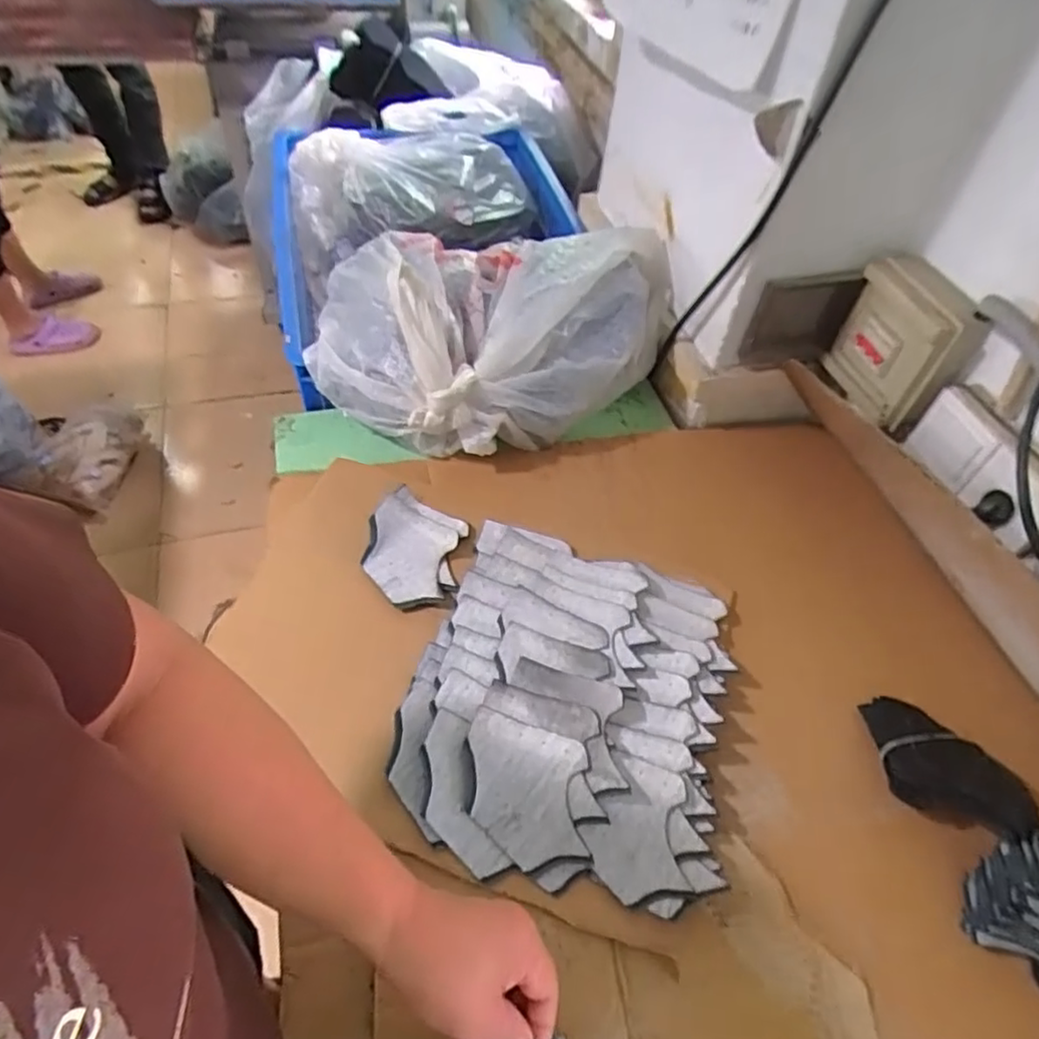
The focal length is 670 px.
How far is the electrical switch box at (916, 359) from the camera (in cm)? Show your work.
Endpoints: (951, 281), (849, 401)
Actual size ~ 18.6 cm
Size in pixels = sqrt((951 - 849)**2 + (401 - 281)**2) = 157 px
Depth = focal length * actual size / size in pixels = 670 * 18.6 / 157 = 79.4 cm
